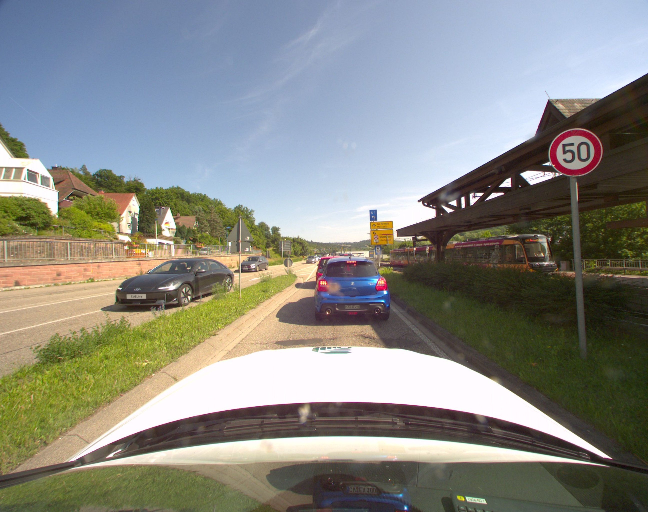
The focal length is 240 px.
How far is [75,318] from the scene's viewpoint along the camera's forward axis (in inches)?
249

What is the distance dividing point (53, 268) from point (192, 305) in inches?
444

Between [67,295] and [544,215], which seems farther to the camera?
[67,295]

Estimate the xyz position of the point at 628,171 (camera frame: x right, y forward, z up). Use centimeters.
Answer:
(449, 363, 122)

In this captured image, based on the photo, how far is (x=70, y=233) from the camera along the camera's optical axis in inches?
791

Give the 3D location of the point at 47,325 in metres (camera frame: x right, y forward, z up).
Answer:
(-6.43, 5.55, -1.61)

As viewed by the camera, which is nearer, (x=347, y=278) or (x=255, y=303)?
(x=347, y=278)

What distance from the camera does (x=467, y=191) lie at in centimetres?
1027

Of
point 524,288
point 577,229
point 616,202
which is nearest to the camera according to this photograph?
point 524,288

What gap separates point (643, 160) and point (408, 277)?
8.50 m

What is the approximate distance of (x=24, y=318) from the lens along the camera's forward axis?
20.9 ft

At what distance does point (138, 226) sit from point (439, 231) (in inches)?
2364

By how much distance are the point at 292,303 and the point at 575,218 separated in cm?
2871

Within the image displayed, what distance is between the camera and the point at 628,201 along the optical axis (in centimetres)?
615

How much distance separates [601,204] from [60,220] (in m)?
32.1

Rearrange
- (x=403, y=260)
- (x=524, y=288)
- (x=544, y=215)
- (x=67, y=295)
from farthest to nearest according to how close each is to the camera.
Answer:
(x=403, y=260)
(x=67, y=295)
(x=544, y=215)
(x=524, y=288)

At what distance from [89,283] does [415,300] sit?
1742 cm

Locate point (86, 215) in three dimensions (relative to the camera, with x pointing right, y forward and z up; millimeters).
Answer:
(-22357, 22394, 3584)

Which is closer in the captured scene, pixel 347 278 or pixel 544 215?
pixel 347 278

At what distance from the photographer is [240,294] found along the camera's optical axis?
8347 millimetres

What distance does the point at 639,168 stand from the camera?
11.5 feet

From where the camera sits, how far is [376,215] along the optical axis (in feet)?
63.4

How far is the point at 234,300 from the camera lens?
7160 mm
